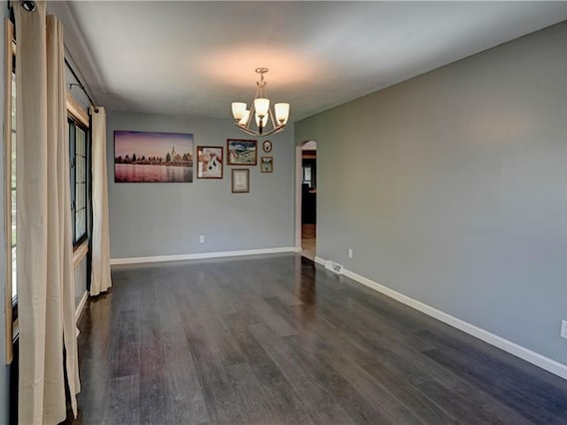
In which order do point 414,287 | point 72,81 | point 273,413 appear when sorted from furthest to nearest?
point 414,287 → point 72,81 → point 273,413

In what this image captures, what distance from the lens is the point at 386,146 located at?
442 cm

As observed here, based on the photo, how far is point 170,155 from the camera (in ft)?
19.8

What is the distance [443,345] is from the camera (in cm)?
311

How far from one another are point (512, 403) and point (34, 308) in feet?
9.31

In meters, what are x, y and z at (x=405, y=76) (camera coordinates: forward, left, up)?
(3.86, -1.30, 1.45)

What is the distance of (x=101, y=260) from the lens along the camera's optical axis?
4227 millimetres

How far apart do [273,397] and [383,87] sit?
358 cm

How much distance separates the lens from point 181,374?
2543mm

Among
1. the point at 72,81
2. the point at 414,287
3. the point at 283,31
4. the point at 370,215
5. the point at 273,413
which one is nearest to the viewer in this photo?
the point at 273,413

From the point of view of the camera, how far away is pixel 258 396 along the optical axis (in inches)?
91.1

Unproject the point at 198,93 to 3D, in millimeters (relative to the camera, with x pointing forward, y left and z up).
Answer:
(4486, 1080, 1508)

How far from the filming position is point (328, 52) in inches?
121

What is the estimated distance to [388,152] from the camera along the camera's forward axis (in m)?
4.40

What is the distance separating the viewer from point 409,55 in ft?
10.5

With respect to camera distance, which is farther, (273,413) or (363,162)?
(363,162)

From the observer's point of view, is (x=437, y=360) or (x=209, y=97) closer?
(x=437, y=360)

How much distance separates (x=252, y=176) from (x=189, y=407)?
4.86 m

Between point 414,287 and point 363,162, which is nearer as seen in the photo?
point 414,287

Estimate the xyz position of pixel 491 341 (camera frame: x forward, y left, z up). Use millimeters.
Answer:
(3156, -1791, -1114)

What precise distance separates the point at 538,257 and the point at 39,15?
3603 millimetres

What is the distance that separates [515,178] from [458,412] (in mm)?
1869

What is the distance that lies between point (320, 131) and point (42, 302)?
487 centimetres
